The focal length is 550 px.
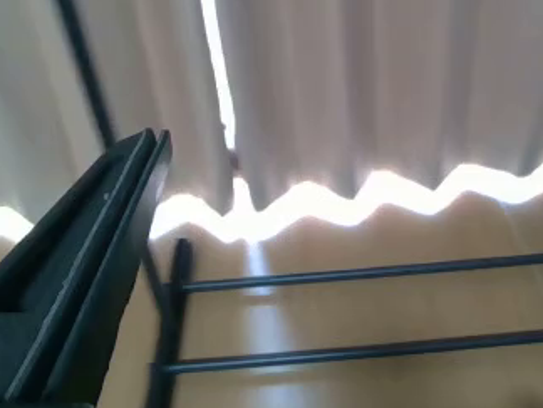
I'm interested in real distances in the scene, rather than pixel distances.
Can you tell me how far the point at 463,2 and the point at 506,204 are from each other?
44.0 centimetres

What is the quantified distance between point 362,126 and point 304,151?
0.128 meters

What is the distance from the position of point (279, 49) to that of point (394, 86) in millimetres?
222

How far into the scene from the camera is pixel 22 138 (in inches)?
41.26

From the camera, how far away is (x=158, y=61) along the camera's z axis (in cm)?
95.9

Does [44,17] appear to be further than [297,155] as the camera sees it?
No

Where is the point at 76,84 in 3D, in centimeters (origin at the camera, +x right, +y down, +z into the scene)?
(-32.9, -20.4, 94.7)

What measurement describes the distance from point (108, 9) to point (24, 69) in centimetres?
19.4

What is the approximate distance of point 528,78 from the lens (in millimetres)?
950

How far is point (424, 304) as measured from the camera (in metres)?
0.933

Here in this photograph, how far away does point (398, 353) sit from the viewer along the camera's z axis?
0.865 meters

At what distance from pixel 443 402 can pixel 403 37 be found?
590mm

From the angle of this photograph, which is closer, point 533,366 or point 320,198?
point 533,366

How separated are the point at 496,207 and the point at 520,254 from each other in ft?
0.419

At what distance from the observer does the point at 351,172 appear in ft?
3.526

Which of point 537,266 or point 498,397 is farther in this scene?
point 537,266

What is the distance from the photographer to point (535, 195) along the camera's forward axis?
1.090 metres

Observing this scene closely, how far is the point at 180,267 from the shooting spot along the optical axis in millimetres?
1025

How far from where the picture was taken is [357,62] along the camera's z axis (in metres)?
0.938

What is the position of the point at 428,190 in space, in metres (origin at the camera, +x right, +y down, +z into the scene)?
(0.323, -0.029, 1.104)

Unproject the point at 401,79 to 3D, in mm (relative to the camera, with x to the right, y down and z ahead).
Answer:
(235, -227, 963)
